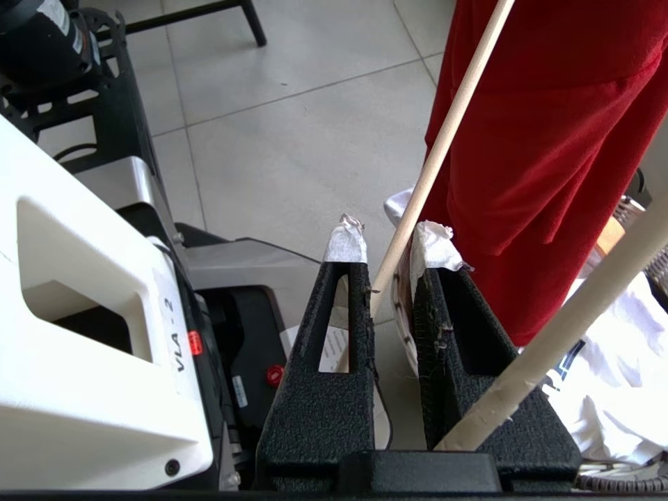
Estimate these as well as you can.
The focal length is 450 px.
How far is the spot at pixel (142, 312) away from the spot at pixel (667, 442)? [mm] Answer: 487 mm
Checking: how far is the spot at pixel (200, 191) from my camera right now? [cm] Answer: 105.9 cm
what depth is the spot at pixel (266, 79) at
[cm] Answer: 117.9 cm
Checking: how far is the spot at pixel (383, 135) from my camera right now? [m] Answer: 1.058 m
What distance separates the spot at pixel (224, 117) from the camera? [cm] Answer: 114.4 cm
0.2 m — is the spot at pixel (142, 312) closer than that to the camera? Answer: Nope
